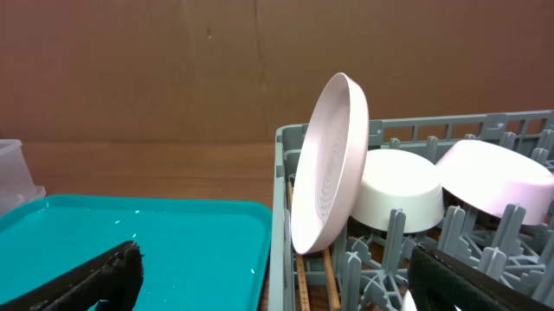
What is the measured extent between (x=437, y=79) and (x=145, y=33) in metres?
0.588

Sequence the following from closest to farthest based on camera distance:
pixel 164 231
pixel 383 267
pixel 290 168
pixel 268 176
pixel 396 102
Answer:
pixel 383 267, pixel 164 231, pixel 290 168, pixel 268 176, pixel 396 102

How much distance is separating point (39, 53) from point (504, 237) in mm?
901

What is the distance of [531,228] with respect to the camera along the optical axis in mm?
300

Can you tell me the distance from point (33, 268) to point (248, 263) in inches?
10.34

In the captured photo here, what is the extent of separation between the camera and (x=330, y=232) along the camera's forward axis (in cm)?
19.9

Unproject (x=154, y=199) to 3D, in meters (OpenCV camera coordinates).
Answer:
(-0.185, 0.070, 0.431)

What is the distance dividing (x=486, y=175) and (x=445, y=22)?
0.334 m

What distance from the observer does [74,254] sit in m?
0.353

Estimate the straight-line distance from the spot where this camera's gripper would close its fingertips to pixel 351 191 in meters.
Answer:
0.104

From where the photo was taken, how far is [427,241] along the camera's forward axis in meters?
0.297

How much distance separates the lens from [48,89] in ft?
2.227

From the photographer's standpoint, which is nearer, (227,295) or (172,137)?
(227,295)

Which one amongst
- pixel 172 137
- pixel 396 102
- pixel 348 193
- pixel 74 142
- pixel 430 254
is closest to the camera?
pixel 430 254

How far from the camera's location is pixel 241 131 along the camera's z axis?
63.8cm

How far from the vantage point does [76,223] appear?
41.1cm

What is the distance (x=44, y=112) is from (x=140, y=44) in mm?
352

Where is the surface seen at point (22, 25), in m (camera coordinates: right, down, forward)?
(-0.560, -0.287, 0.619)

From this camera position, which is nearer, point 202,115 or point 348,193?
point 348,193

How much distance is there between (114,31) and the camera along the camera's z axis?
58.8cm

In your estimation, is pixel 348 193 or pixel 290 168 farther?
pixel 290 168

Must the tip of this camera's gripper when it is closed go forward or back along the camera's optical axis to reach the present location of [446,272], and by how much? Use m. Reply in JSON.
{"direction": "back", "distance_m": 0.020}

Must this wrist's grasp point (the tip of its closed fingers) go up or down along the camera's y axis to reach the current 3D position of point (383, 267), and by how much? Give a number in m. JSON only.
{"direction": "down", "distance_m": 0.078}

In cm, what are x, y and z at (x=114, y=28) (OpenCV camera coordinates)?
(-33.6, -26.4, 58.5)

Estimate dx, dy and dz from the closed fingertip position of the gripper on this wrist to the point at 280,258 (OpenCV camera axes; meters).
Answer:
(0.004, 0.038, 0.102)

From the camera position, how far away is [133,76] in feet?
2.047

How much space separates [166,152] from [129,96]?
0.163m
